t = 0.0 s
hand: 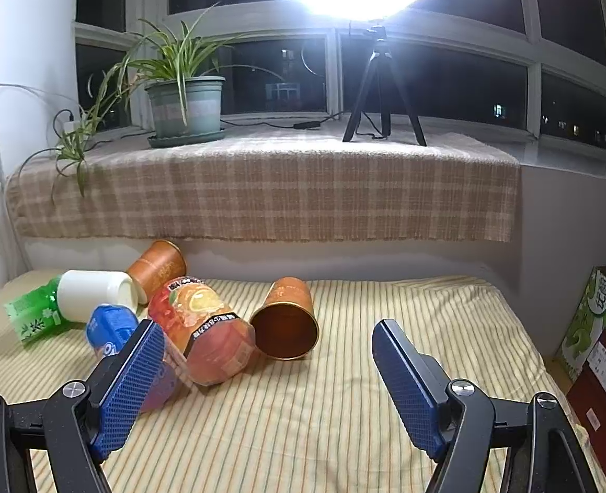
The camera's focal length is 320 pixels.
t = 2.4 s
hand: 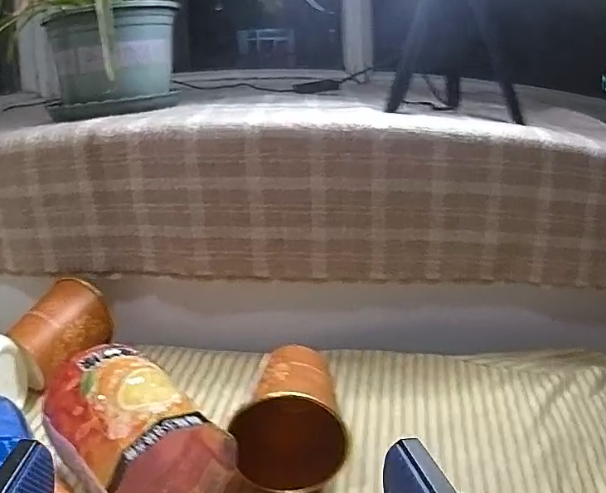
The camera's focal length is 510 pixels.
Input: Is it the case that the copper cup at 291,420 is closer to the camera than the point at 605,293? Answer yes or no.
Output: yes
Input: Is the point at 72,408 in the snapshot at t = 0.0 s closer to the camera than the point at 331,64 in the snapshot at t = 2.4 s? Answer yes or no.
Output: yes
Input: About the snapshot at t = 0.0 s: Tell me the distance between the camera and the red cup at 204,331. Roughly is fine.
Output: 26 cm
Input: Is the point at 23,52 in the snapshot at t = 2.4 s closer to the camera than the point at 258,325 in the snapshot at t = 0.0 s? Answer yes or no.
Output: no
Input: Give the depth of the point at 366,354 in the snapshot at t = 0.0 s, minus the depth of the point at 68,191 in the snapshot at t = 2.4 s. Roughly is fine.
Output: -7 cm
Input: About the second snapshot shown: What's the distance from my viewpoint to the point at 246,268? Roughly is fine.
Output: 42 cm
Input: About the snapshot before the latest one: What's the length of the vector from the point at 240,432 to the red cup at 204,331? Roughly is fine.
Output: 10 cm
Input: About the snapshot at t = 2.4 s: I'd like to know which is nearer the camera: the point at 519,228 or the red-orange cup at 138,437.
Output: the red-orange cup at 138,437
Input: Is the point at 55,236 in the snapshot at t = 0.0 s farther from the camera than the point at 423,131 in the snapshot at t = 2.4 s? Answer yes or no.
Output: yes
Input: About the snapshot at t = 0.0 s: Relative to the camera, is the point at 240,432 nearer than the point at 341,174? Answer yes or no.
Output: yes
